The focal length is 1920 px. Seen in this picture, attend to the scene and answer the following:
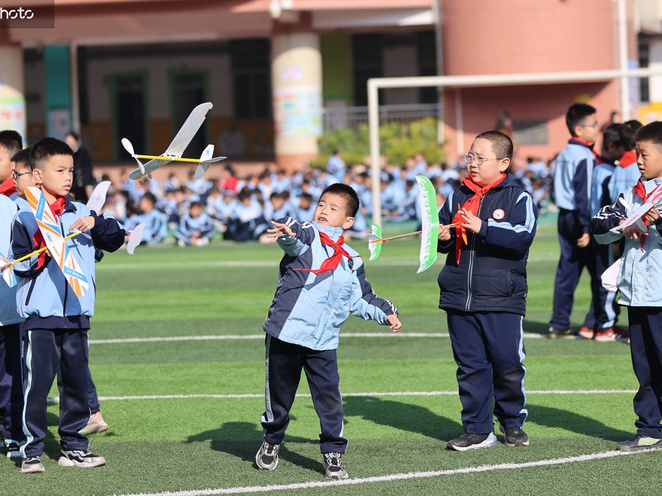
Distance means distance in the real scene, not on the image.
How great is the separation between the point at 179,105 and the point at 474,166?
61.0m

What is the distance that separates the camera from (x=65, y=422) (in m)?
9.71

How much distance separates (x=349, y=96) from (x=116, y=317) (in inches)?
1681

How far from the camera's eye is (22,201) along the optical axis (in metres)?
10.4

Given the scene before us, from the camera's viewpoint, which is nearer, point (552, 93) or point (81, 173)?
point (81, 173)

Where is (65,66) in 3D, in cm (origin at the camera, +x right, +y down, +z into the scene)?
(-841, -576, 6076)

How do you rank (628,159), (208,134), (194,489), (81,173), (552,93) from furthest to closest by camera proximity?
(208,134) > (552,93) > (81,173) > (628,159) > (194,489)

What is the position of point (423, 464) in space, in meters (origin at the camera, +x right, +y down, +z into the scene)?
(0.46, 1.09, 9.64)

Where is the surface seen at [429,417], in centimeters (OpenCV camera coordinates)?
(60, 102, 1161)

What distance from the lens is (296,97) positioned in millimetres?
52151

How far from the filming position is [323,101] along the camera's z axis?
198 ft

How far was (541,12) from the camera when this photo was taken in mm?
49445

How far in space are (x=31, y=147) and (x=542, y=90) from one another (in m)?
42.7

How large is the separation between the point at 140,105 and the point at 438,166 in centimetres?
2703

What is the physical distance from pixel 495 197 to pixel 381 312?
42.2 inches

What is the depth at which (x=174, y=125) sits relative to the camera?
2769 inches

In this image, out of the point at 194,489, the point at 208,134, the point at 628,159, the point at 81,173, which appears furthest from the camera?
the point at 208,134

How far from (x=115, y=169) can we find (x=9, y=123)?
8532mm

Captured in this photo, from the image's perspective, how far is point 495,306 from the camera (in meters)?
9.97

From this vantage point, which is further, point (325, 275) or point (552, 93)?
point (552, 93)

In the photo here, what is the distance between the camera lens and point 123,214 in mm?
44155

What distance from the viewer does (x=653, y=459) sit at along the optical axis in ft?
31.2

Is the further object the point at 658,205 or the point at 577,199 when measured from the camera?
the point at 577,199
